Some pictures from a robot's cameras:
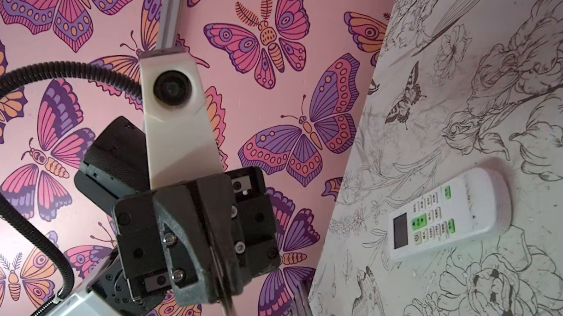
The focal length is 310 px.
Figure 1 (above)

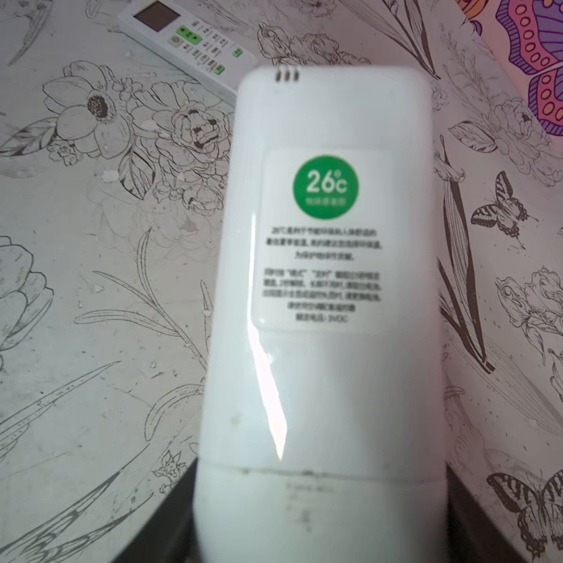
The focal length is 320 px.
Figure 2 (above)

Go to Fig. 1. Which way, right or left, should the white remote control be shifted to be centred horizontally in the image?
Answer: left
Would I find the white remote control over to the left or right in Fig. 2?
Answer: left
